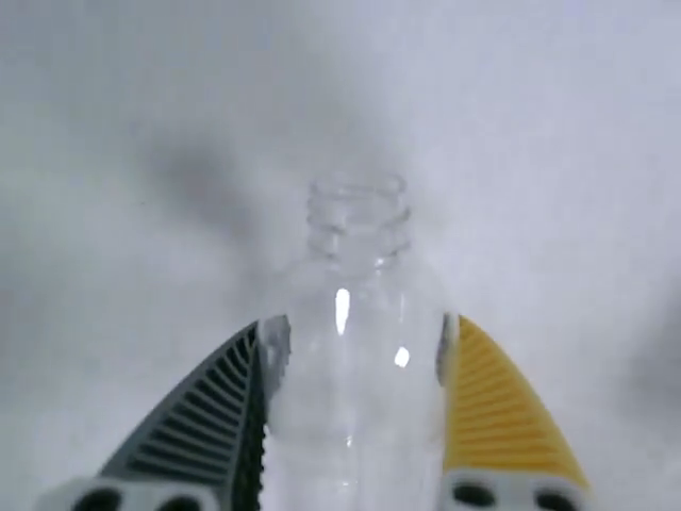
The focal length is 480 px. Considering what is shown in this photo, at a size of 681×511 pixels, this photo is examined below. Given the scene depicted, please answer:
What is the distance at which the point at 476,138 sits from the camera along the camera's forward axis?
0.140 metres

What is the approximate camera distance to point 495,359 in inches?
4.29

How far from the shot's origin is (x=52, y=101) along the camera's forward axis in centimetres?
13.1

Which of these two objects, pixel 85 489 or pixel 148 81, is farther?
pixel 148 81

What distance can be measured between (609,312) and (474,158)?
0.068 meters

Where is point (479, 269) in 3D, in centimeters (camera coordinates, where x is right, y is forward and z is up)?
(4.3, 15.0, -0.4)

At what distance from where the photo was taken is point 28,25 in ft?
0.412

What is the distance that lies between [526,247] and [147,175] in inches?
4.52

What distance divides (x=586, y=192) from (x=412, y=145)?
2.18 inches

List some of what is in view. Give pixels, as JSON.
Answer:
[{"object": "uncapped bottle", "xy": [358, 267]}]

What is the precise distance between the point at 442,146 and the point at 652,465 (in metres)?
0.139

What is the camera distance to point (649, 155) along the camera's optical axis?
14.4 cm

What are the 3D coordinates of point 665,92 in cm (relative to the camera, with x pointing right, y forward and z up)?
(9.4, 13.9, 4.8)

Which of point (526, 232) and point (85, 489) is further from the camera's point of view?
point (526, 232)

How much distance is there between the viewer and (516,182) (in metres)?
0.144

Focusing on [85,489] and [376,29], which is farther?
[376,29]

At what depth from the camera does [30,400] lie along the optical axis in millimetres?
152

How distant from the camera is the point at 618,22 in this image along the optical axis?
0.134 meters
